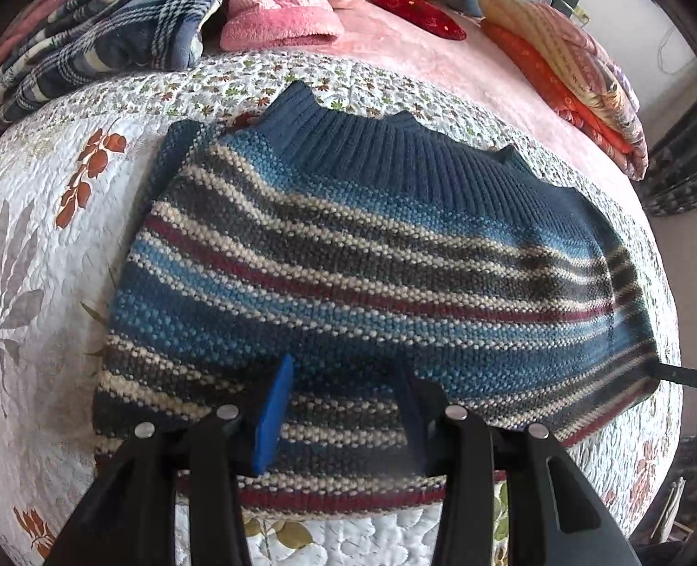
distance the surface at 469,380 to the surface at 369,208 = 10.9 centimetres.
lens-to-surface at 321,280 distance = 14.1 centimetres.
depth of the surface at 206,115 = 19.1 centimetres.
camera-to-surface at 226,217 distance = 13.2 centimetres.
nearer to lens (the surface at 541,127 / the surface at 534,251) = The surface at 534,251.
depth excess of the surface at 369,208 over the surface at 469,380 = 3.4 centimetres.
